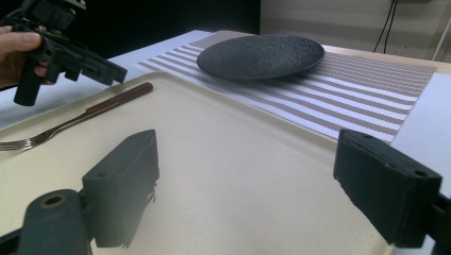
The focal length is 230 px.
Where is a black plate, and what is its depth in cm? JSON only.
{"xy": [254, 56], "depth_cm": 41.4}
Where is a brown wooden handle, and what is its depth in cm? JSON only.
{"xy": [142, 89], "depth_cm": 34.6}
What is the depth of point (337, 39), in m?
1.37
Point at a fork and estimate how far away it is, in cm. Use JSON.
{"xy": [23, 145], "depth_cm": 26.5}
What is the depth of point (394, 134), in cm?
22.2
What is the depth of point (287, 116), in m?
0.27
